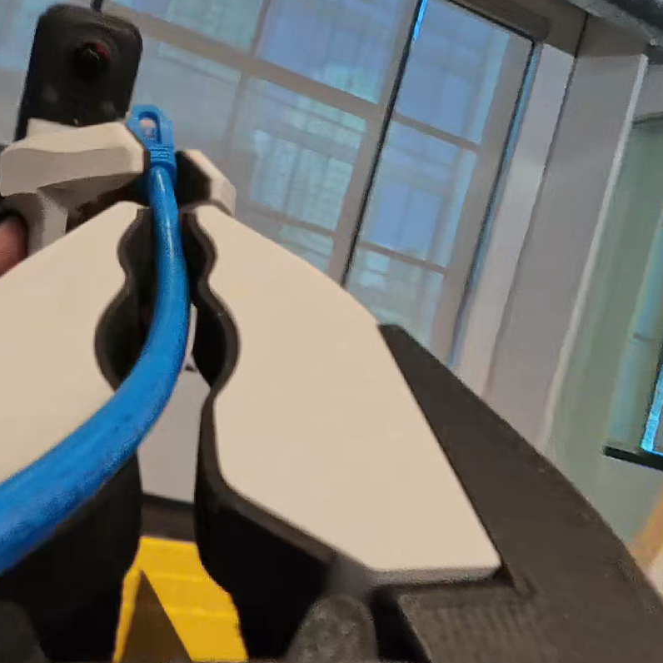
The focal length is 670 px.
Out of point column 619, row 274 and point column 110, row 75, closest to the camera is point column 110, row 75.
Of point column 220, row 6 and point column 590, row 512, the one in front from the camera's view is point column 590, row 512.
In the comparison between point column 27, row 543 and point column 341, row 122, the closer to the camera is point column 27, row 543.
The camera is separated from point column 290, row 183 by 3.2 metres.
A straight line from point column 290, row 183 to point column 220, row 6 would be 0.9 metres long.
